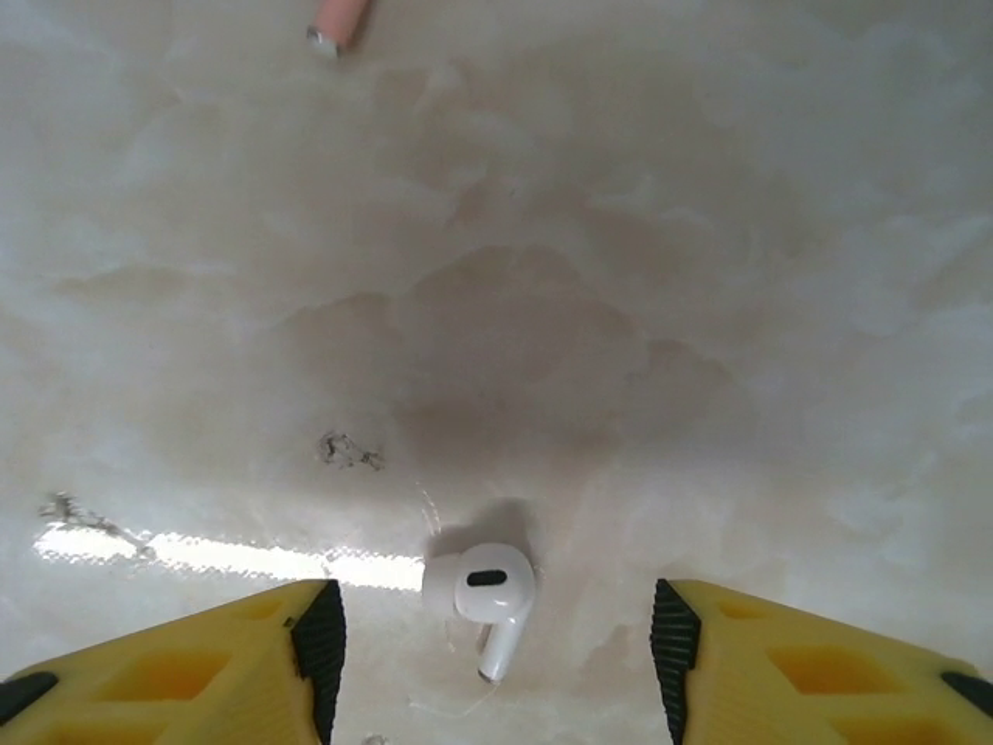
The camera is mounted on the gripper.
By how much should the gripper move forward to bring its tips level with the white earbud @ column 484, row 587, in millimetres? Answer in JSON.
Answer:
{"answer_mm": 18}
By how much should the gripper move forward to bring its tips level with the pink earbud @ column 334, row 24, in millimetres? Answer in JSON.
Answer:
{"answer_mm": 45}
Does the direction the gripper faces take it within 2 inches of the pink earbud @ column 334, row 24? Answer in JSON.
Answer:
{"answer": false}
